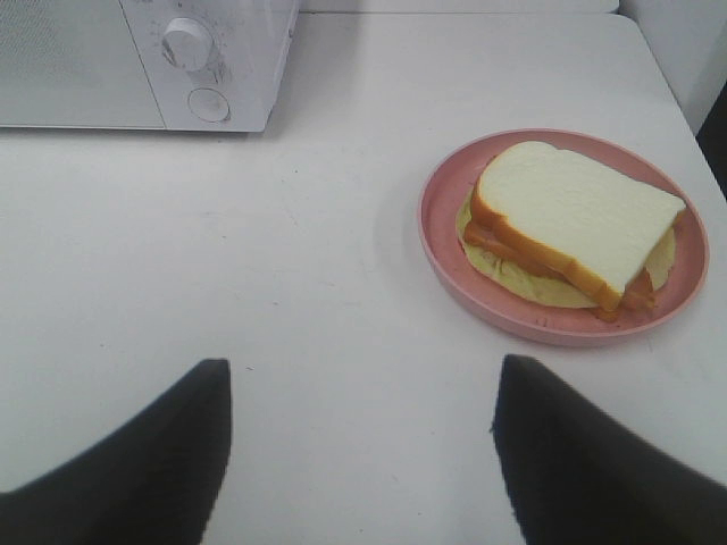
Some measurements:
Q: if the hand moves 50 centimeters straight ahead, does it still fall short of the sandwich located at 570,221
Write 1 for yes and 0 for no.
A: 0
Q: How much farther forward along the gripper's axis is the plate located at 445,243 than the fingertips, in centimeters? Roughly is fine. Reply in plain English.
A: Measured along the approach axis, the fingertips are short of the plate located at 445,243 by 31 centimeters.
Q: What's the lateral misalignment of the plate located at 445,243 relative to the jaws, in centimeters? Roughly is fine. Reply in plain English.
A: Seen from the wrist camera, the plate located at 445,243 is offset from the fingertips by 7 centimeters right.
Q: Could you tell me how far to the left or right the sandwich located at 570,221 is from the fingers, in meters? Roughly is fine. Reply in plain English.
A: Compared with the fingertips, the sandwich located at 570,221 sits off to the side by 0.15 meters right.
